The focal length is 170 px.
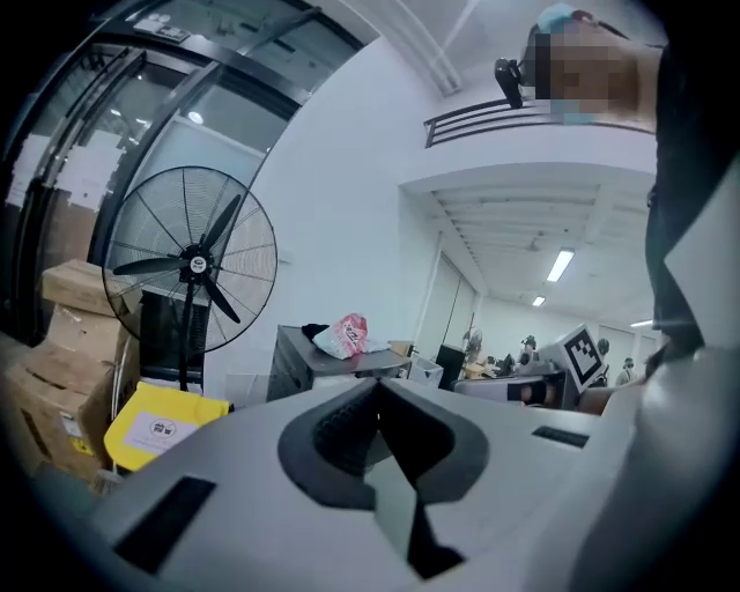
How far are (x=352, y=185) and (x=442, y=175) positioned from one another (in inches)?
33.50

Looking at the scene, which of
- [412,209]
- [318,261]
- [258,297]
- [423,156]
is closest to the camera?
[258,297]

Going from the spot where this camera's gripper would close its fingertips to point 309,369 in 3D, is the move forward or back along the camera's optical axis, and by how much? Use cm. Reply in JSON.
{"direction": "forward", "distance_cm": 43.9}

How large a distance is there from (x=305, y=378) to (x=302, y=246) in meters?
0.931

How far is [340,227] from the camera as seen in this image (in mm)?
1372

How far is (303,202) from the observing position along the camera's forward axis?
3.648ft

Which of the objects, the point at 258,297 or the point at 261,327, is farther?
the point at 261,327

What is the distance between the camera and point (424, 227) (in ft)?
7.521

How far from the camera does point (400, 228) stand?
1.917 meters

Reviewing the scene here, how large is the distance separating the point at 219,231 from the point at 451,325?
4644 mm

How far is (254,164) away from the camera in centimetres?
103.3

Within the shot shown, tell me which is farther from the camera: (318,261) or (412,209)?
(412,209)

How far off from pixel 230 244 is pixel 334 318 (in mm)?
988

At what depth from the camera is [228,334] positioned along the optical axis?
70.6cm

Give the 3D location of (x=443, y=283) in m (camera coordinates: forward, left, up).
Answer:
(3.489, -1.433, 0.217)

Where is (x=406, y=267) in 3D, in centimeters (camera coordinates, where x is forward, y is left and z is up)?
(211.9, -39.4, 32.9)

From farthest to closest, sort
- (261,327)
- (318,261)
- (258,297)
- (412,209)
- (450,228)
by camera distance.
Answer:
(450,228) > (412,209) > (318,261) > (261,327) > (258,297)

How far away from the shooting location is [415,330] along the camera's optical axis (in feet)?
8.327

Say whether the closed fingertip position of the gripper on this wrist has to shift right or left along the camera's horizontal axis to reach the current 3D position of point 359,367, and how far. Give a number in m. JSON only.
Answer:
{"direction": "left", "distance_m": 0.070}

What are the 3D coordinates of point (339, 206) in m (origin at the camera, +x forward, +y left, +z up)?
(1.324, 0.287, 0.719)

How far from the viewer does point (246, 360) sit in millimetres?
986

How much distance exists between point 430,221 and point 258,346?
253.8 cm

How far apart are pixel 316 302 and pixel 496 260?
375.0 centimetres

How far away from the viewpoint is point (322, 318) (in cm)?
139.1

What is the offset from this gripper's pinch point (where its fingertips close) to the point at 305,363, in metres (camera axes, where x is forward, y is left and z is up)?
(0.464, 0.252, -0.194)

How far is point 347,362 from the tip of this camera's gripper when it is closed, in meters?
0.633
